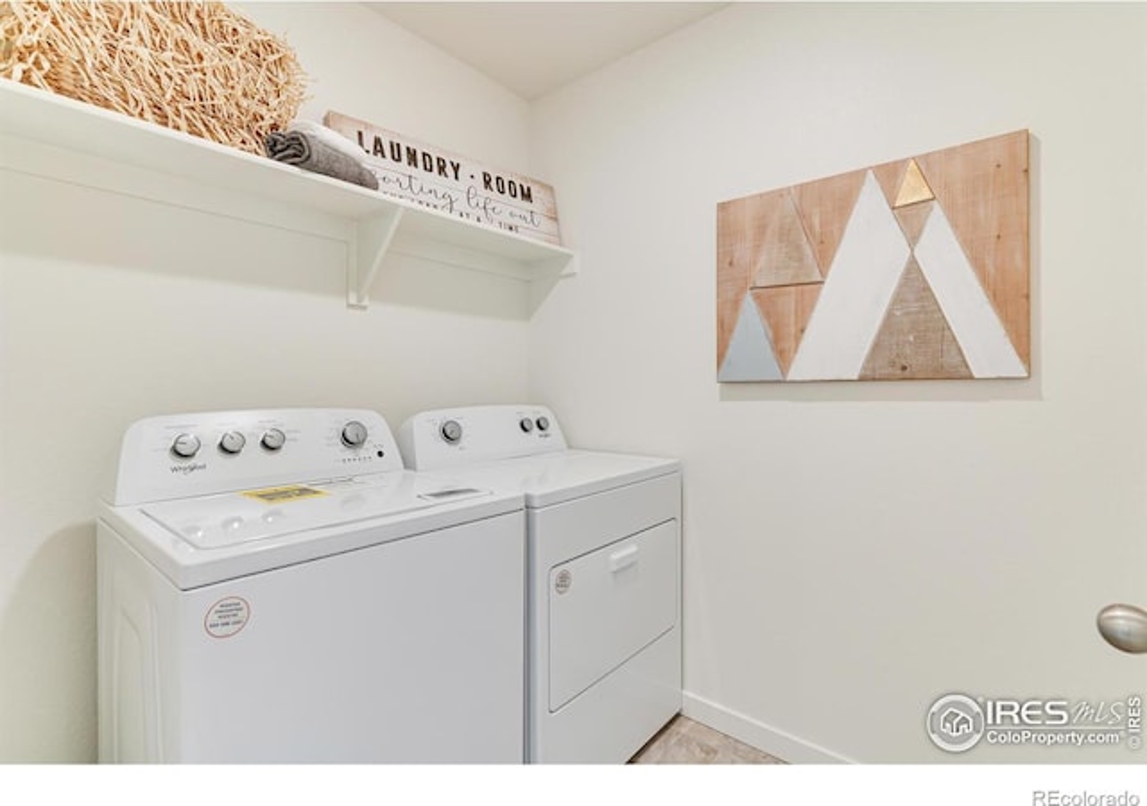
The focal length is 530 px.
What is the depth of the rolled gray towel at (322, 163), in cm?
128.2
